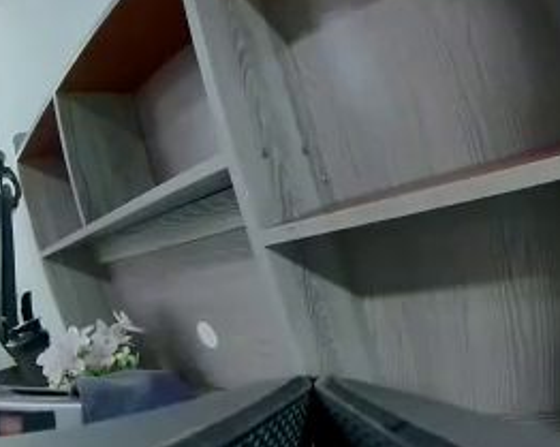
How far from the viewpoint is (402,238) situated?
0.303m

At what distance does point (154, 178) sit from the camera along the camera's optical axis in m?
0.517

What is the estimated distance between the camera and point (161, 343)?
628mm

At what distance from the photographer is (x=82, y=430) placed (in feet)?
0.221

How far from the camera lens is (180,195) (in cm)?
32.6

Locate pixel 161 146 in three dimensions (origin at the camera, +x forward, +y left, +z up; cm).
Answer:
(49.0, 18.6, 11.9)

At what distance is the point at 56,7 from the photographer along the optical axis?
65.6 cm

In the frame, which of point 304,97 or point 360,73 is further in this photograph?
point 304,97

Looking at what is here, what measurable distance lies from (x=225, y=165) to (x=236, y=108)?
47mm

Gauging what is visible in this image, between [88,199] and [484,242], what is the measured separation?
485 mm

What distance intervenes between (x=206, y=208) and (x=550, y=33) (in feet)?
1.389

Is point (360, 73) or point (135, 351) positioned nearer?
point (360, 73)

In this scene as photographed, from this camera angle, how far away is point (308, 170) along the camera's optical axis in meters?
0.311

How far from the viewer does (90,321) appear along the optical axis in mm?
657

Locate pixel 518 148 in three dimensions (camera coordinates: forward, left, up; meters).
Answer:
(0.225, -0.198, 0.064)

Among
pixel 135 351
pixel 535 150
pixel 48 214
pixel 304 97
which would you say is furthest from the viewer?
pixel 48 214

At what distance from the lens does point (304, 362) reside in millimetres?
245

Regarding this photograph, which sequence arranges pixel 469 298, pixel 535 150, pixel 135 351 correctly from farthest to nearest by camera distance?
1. pixel 135 351
2. pixel 469 298
3. pixel 535 150

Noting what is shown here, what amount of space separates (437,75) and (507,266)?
0.184 metres

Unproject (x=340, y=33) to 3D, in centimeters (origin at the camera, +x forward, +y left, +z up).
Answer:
(29.2, -5.7, 19.0)

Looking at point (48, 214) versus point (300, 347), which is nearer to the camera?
point (300, 347)

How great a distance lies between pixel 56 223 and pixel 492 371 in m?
0.806

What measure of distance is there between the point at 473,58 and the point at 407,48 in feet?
0.199
